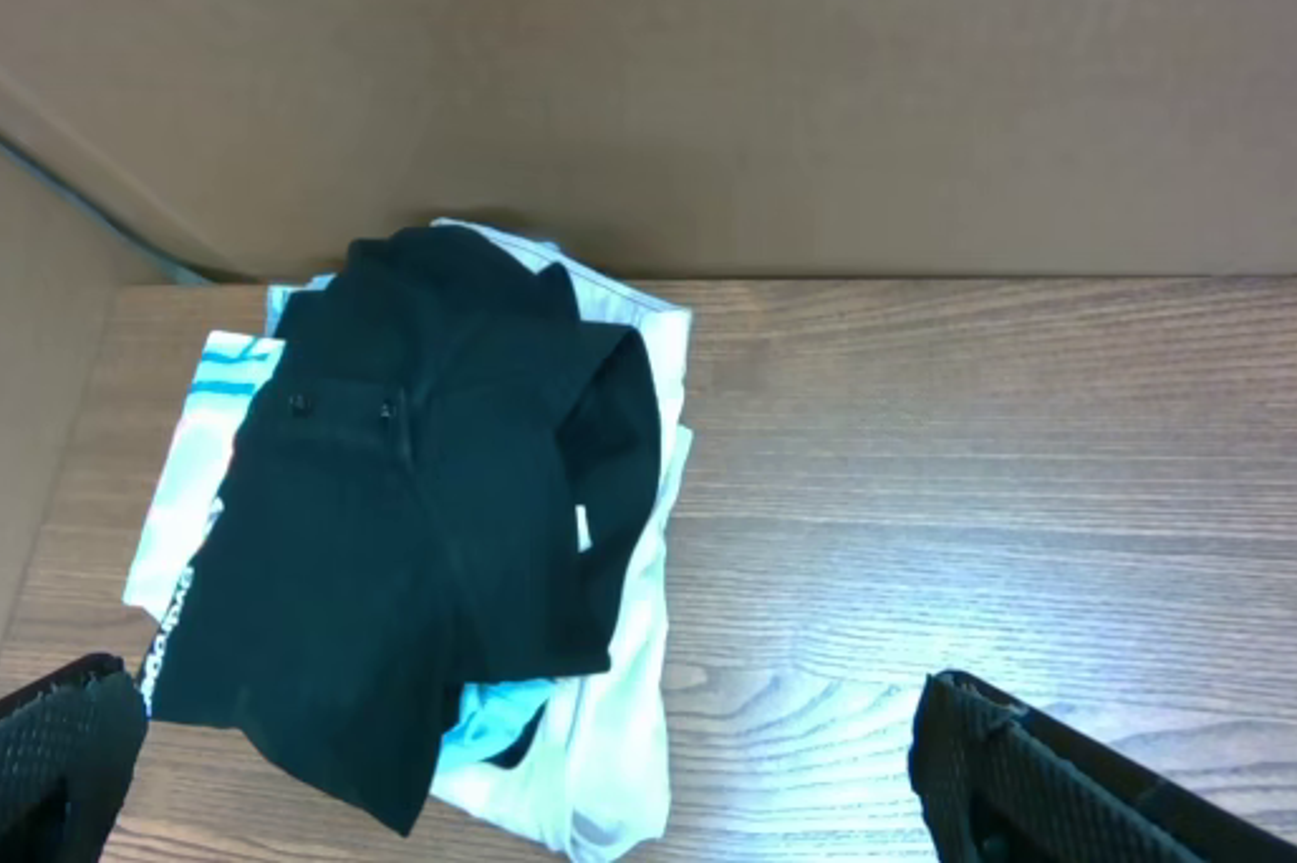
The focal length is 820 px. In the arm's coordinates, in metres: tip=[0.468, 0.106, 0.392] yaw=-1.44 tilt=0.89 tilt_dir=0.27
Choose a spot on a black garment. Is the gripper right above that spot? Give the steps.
Black garment: pixel (455, 412)
Going straight down, the gripper lands at: (645, 762)
Offset right in the picture ~ -0.065 m
Offset up in the picture ~ 0.133 m
Picture right, in the arm's axes = (cos(yaw), sin(yaw)) = (cos(-1.44), sin(-1.44)) = (0.130, -0.991)
Picture up, in the arm's axes = (-sin(yaw), cos(yaw)) = (0.991, 0.130)
Move = offset right * picture right + offset up * picture up = -0.065 * (0.130, -0.991) + 0.133 * (0.991, 0.130) = (0.123, 0.082) m
Target = tip + move = (0.468, 0.106) + (0.123, 0.082) = (0.591, 0.188) m
Length of the move = sqrt(0.123**2 + 0.082**2) = 0.148 m
Lined up (within 0.02 m)? 0.148 >= 0.02, so no
